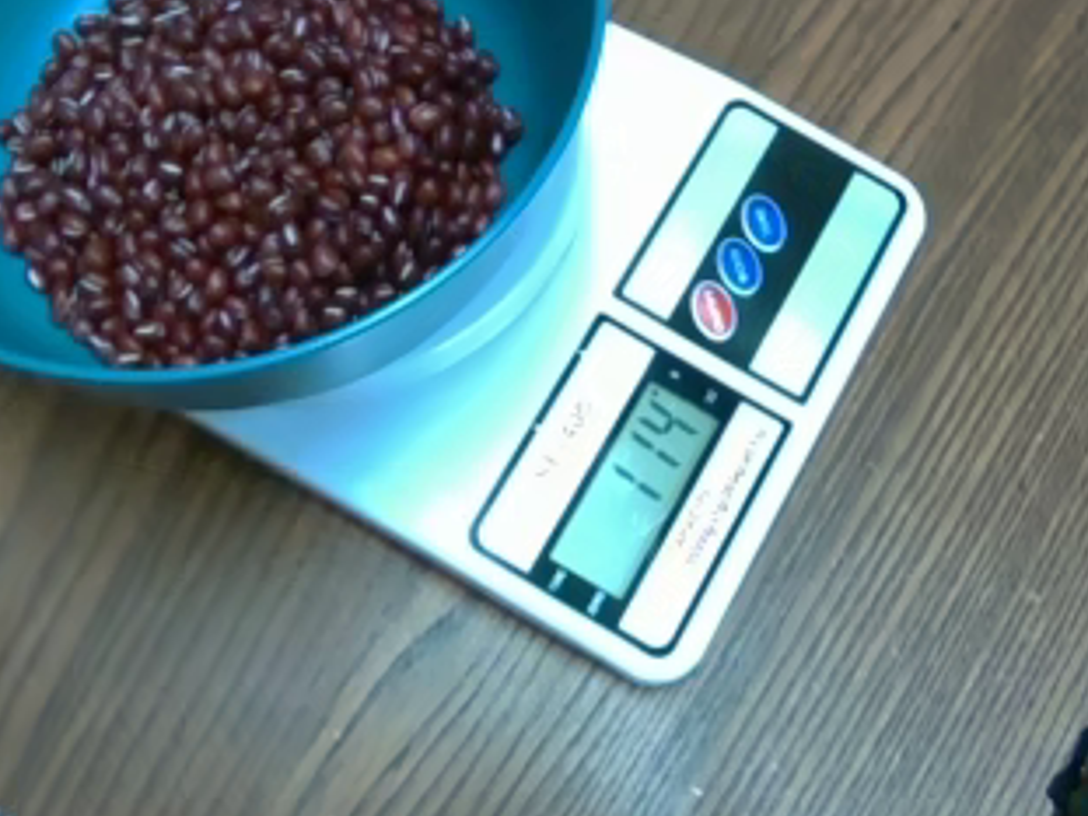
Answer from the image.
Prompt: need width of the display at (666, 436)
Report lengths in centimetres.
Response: Around 2.0cm, I'd say.

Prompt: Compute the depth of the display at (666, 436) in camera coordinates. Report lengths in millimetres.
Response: Estimated at 280mm.

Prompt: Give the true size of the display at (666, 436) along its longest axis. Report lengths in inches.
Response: It comes to about 2.0in.

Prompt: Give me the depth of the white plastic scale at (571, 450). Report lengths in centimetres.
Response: Maybe 27.7cm.

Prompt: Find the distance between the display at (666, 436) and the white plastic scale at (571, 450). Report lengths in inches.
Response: Close to 0.9in.

